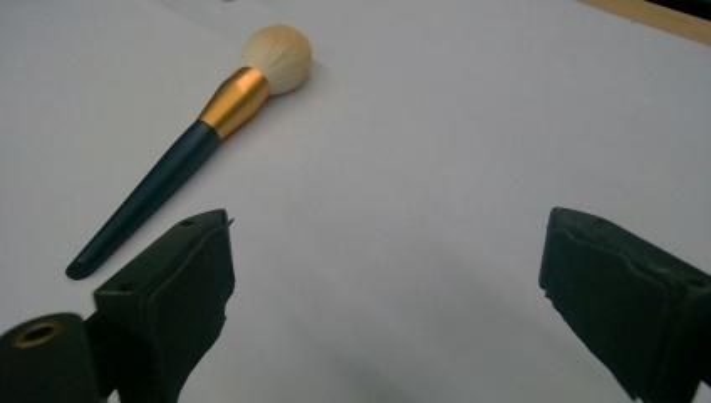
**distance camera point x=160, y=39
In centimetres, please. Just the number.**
27.9

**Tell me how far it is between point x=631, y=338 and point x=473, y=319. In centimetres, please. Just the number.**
10.1

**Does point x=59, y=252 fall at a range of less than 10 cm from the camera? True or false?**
false

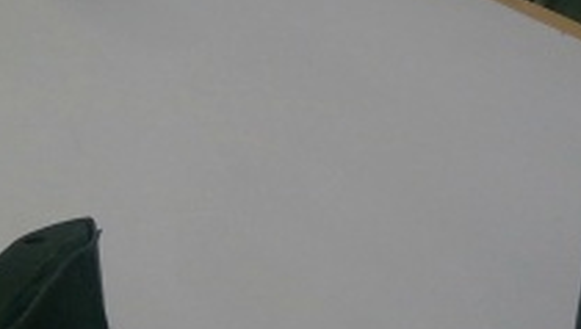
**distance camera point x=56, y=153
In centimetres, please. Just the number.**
20.1

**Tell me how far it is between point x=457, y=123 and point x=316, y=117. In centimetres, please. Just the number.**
6.9

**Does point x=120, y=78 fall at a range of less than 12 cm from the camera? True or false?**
false

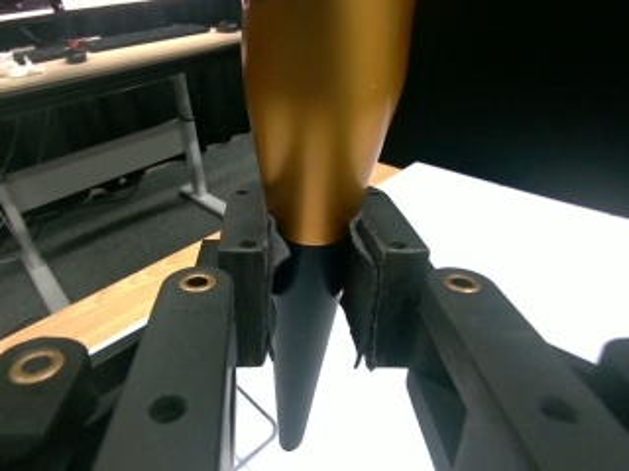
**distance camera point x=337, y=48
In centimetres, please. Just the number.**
6.9

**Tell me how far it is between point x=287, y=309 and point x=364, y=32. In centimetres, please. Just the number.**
6.4

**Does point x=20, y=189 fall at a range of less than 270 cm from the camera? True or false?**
true

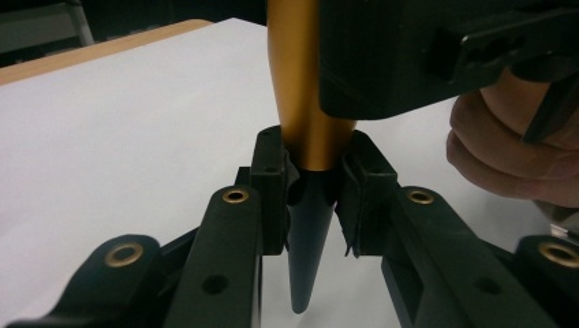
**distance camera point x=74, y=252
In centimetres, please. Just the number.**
17.5

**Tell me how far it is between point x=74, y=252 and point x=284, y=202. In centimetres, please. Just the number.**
16.1

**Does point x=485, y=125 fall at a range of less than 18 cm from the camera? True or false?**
true

